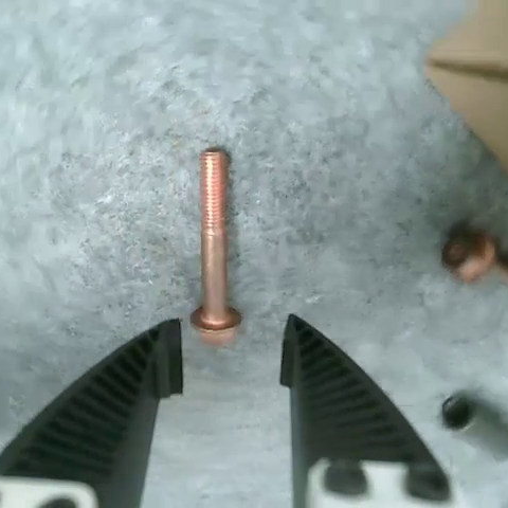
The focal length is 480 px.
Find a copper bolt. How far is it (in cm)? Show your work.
Location: (213, 241)
Endpoints: (215, 148), (215, 343)
Size in pixels = 343 - 148 = 195 px
Physical size ≈ 7.8 cm
Depth = focal length * physical size / size in pixels = 480 * 7.8 / 195 = 19.2 cm
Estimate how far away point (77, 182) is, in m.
0.174
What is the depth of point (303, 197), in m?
0.177
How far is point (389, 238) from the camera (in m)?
0.185
